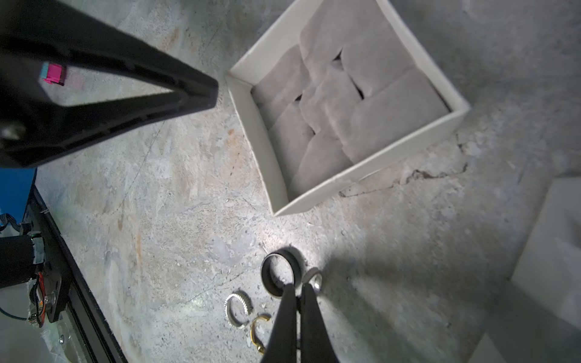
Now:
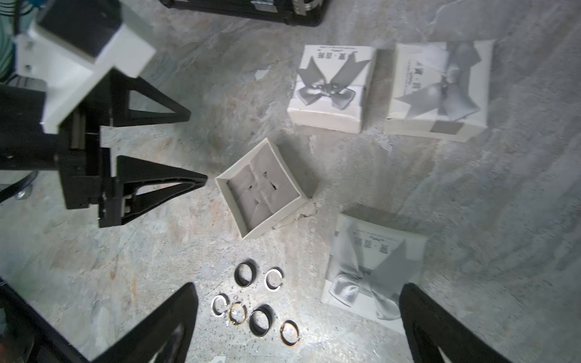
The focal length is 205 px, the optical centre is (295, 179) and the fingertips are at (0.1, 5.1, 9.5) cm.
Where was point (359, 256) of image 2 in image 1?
out of view
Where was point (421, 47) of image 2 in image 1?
out of view
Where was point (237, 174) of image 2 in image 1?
[271, 72]
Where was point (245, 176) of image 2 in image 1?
[288, 73]
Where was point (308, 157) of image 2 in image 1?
[453, 20]
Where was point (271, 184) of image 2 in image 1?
[354, 85]
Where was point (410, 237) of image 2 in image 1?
out of view
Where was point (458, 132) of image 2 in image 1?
out of view
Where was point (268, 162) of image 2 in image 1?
[349, 23]
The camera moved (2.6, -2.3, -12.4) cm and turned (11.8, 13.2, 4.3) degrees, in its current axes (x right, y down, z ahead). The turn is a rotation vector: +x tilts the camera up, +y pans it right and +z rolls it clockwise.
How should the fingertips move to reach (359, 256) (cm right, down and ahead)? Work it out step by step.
In image 1: out of view, so can't triangulate
Depth ≈ 17.6 cm
Right of the camera ≈ 5.5 cm
Down from the camera ≈ 6.2 cm
From the fingertips = (right, down, depth) - fingertips = (5.5, 6.2, 17.6) - (0.1, 5.1, 9.5) = (5.4, 1.1, 8.1) cm
Between the fingers? no
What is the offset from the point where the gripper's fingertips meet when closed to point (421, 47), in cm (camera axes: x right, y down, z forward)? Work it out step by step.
In image 1: out of view, so can't triangulate
Depth ≈ 18.7 cm
Right of the camera ≈ 11.6 cm
Down from the camera ≈ -11.3 cm
From the fingertips = (right, down, depth) - fingertips = (11.6, -11.3, 18.7) - (0.1, 5.1, 9.5) = (11.5, -16.4, 9.2) cm
Between the fingers? no
